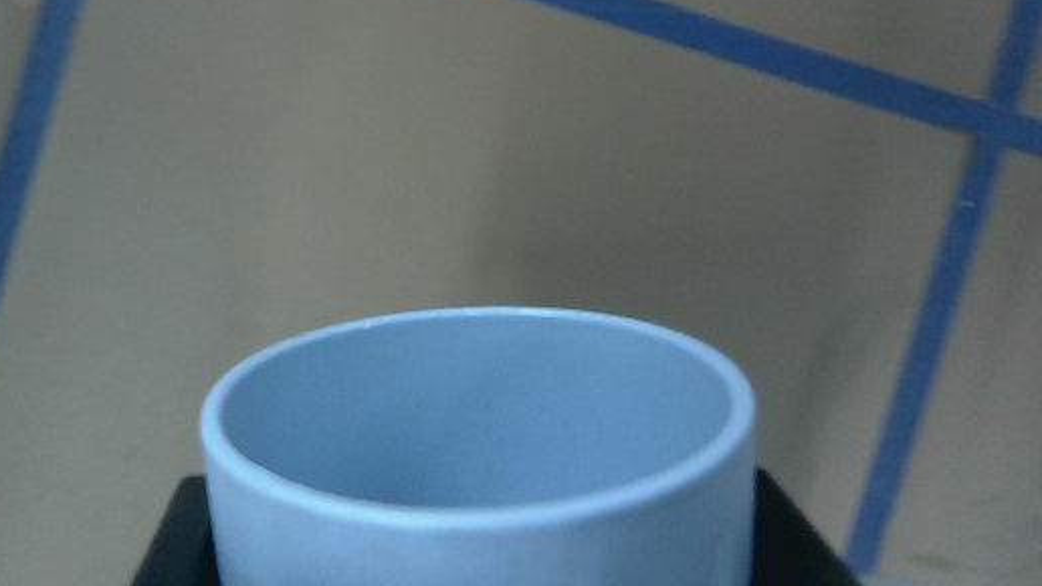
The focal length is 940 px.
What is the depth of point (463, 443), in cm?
17.2
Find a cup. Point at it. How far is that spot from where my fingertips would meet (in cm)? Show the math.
Where the fingertips would meet: pixel (469, 506), depth ≈ 16.0 cm
Cup: pixel (477, 487), depth ≈ 17.1 cm
Forward = object depth - fingertip depth = 17.1 - 16.0 = 1.1 cm
Right of the fingertips ≈ 0.2 cm
Down from the fingertips ≈ 0.0 cm
Straight-line distance = √(forward² + right² + down²) = √(1.1² + 0.2² + 0.0²) = 1.1 cm
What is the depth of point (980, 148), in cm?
25.3
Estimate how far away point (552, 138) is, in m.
0.247
